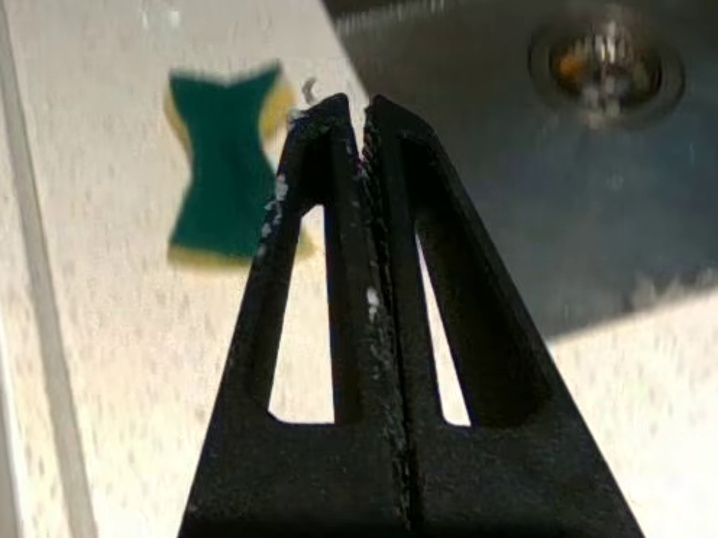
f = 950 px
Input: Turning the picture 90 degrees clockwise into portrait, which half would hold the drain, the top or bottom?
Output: bottom
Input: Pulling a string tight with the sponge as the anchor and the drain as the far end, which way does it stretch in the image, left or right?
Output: right
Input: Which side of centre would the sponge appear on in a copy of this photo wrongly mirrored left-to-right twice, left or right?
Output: left
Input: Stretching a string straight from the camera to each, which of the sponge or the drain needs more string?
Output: the drain
